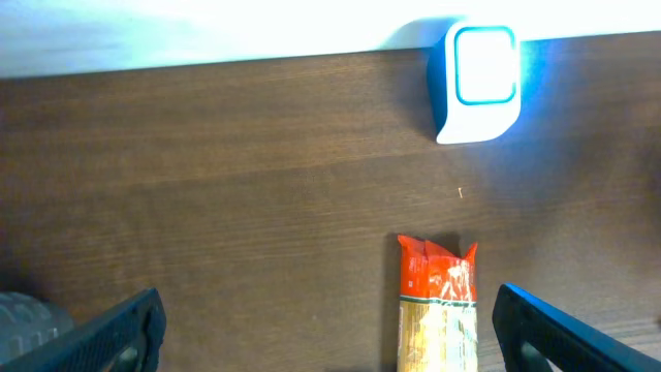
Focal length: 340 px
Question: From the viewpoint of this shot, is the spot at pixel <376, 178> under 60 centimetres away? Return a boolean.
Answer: True

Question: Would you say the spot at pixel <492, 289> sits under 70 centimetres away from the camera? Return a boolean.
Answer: True

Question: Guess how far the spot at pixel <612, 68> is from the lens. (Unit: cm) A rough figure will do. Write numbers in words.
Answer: Forty-nine centimetres.

